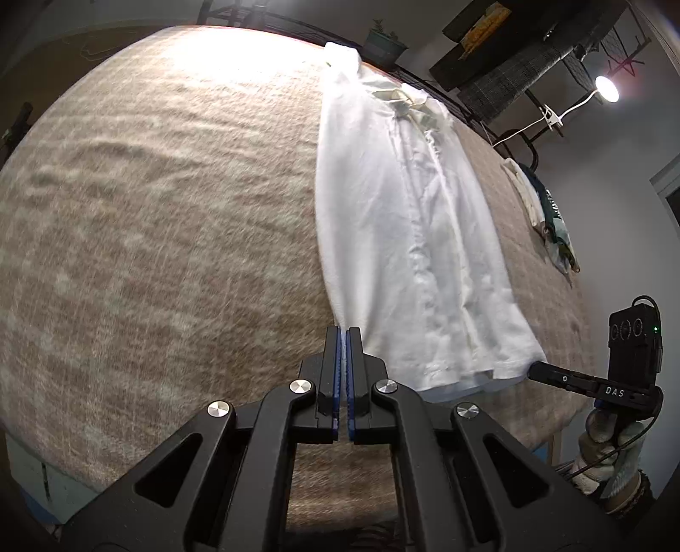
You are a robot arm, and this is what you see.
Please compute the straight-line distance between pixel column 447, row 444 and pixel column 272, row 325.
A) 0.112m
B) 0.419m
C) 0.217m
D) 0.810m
A) 0.112m
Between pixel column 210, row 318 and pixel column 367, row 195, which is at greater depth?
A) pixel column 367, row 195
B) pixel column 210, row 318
A) pixel column 367, row 195
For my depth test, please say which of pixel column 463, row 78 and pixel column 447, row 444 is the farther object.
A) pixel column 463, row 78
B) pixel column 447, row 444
A) pixel column 463, row 78
